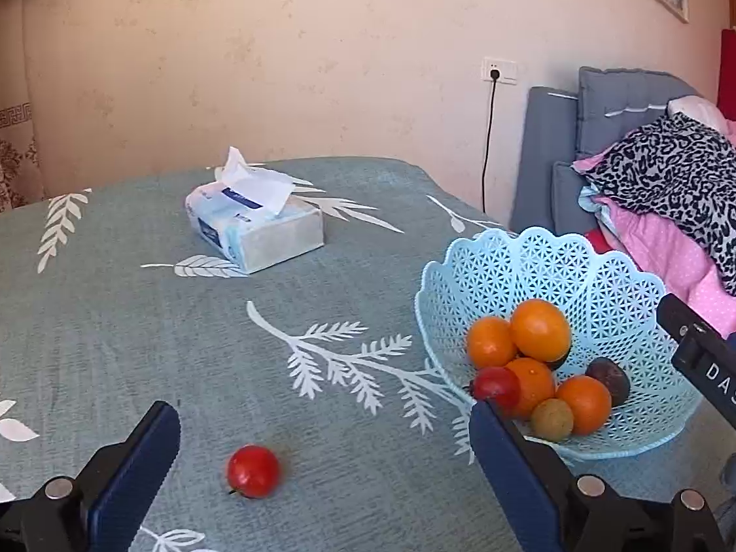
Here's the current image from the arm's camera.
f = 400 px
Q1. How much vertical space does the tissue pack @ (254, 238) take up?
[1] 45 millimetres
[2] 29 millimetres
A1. [1] 45 millimetres

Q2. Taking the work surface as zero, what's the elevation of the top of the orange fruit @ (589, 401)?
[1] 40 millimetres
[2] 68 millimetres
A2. [1] 40 millimetres

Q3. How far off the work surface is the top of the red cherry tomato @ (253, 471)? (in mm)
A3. 21 millimetres.

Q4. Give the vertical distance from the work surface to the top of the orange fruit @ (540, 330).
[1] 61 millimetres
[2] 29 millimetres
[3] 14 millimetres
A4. [1] 61 millimetres

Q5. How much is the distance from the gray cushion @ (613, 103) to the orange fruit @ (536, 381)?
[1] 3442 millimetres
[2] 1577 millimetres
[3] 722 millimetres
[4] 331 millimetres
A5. [2] 1577 millimetres

